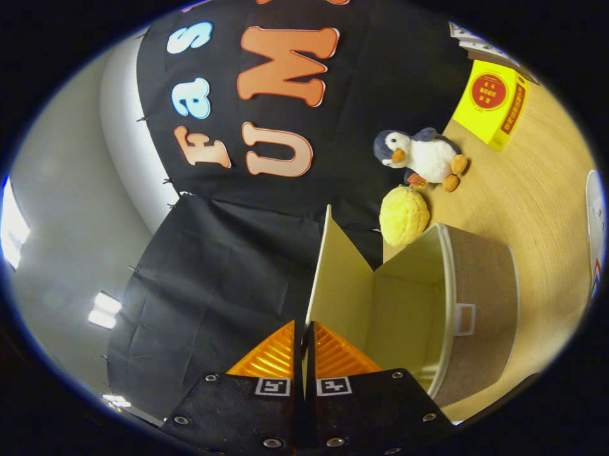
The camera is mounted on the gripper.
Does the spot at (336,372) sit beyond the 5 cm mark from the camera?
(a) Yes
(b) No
a
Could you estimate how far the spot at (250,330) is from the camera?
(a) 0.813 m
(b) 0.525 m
a
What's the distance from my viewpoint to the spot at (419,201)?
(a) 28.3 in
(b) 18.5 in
b
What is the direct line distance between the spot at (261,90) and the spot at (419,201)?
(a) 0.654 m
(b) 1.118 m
a
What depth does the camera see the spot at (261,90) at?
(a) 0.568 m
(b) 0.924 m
a
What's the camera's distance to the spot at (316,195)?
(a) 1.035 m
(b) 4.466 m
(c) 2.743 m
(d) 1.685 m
a
